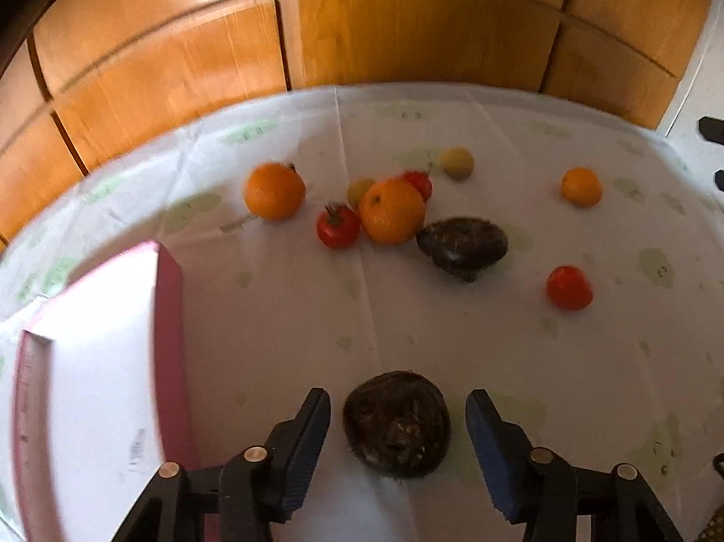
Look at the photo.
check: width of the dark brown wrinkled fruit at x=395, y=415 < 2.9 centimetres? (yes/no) no
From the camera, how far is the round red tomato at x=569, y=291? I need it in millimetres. It's 159 millimetres away.
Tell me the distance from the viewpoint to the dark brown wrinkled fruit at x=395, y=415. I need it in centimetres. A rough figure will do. I'd estimate 11 centimetres.
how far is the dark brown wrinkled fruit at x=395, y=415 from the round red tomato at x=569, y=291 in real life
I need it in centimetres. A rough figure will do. About 12 centimetres.
